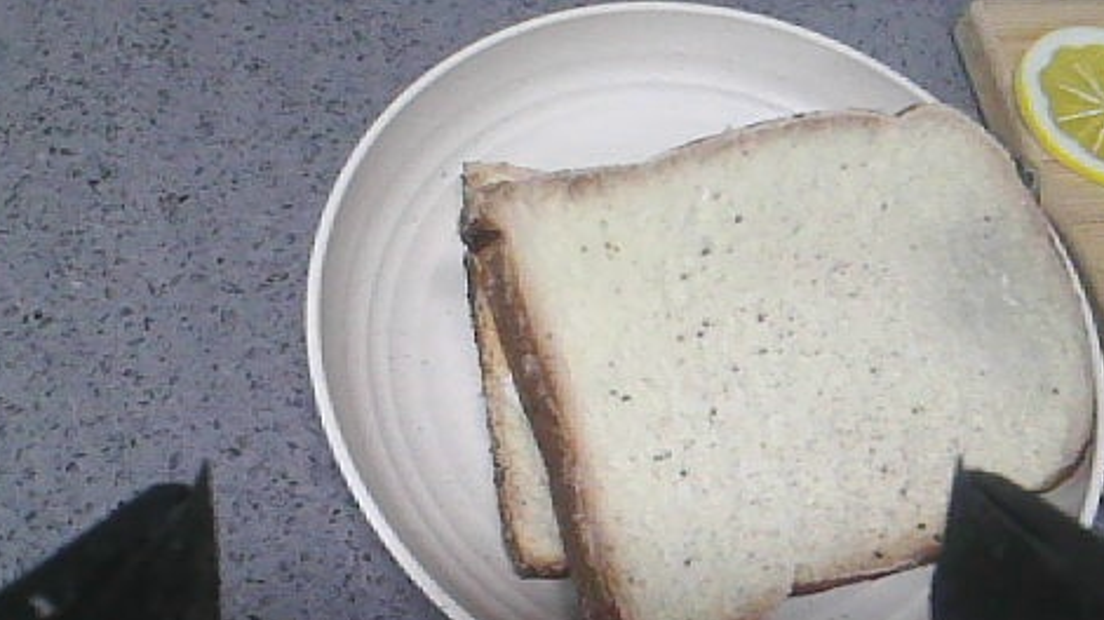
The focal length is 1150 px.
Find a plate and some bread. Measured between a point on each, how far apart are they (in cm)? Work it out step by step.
Plate: at (609, 83), depth ~ 33.6 cm
Bread: at (766, 325), depth ~ 25.8 cm
Offset in the image plane ~ 7.5 cm
Depth offset = 33.6 - 25.8 = 7.8 cm
Straight-line distance = sqrt(offset in the image plane**2 + depth offset**2) = sqrt(7.5**2 + 7.8**2) = 10.8 cm
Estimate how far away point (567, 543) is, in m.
0.25
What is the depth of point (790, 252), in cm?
26.4
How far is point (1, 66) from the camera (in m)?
0.32
